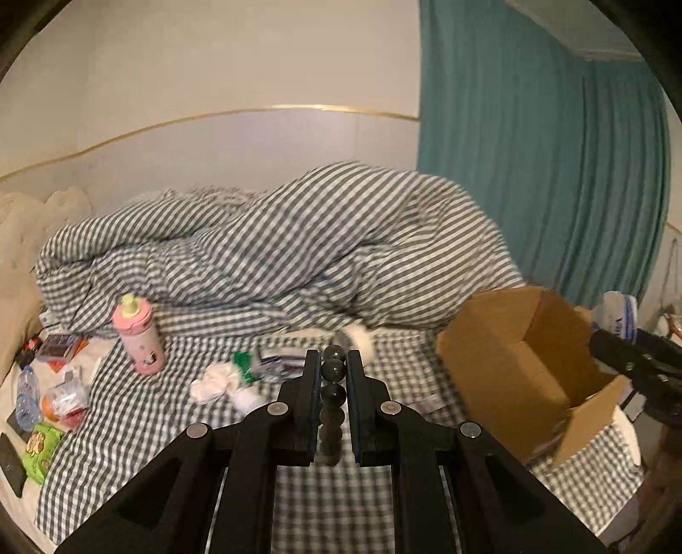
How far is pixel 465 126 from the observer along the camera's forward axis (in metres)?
1.144

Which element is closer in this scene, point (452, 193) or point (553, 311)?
point (553, 311)

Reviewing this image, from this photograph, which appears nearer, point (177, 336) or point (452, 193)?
point (177, 336)

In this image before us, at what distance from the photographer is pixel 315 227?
457 mm

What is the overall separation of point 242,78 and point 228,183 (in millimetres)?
563

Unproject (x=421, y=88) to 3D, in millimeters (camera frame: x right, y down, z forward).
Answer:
(474, -1061, 1010)

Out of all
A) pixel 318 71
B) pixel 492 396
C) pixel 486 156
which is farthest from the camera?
pixel 486 156

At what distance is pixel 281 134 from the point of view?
1082 millimetres

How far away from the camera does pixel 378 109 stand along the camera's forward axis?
41.62 inches

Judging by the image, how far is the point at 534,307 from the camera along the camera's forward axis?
1.451 ft

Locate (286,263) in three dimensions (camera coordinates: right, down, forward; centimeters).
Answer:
(-8.4, -5.3, 48.7)

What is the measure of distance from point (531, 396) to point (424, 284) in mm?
307

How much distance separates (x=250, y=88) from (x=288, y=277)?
1089 millimetres

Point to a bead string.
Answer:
(333, 393)

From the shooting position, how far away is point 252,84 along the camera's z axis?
3.047ft

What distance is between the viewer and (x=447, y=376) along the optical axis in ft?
1.399

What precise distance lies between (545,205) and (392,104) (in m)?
1.415

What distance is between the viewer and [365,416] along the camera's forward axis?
0.077m
